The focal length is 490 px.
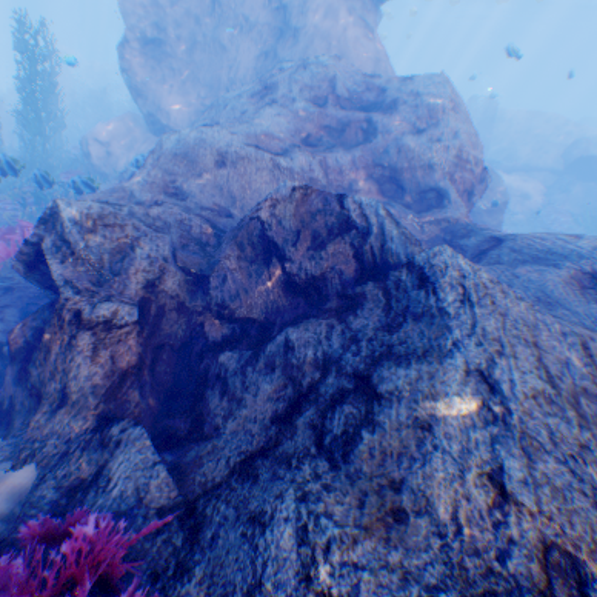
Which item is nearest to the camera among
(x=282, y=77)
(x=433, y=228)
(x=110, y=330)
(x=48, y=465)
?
(x=48, y=465)

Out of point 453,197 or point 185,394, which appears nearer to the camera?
point 185,394

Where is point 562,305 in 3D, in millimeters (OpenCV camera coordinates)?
(3008, 60, 5942)

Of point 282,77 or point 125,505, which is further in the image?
point 282,77

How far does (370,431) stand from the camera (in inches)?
137

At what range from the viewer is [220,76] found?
16657mm

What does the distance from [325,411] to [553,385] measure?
1.68 m

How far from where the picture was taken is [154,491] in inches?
133

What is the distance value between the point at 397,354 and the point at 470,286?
0.86 m

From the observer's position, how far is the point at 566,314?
5.76 metres

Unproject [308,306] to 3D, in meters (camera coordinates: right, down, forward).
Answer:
(0.09, 0.08, 5.34)

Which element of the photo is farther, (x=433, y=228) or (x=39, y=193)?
(x=39, y=193)

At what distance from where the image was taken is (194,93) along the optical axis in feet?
55.8

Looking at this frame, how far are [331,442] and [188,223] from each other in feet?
12.6

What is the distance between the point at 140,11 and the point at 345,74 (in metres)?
8.92

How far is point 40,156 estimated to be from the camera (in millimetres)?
17705

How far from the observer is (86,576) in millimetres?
2642

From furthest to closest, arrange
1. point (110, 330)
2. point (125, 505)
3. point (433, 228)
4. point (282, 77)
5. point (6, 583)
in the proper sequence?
point (282, 77), point (433, 228), point (110, 330), point (125, 505), point (6, 583)

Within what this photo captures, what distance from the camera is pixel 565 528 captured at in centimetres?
301

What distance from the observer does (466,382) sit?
11.6 ft

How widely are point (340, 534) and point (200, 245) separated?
4273mm

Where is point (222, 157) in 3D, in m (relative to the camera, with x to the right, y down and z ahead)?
(-1.33, -2.43, 8.26)

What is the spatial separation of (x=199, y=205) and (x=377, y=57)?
11454 mm
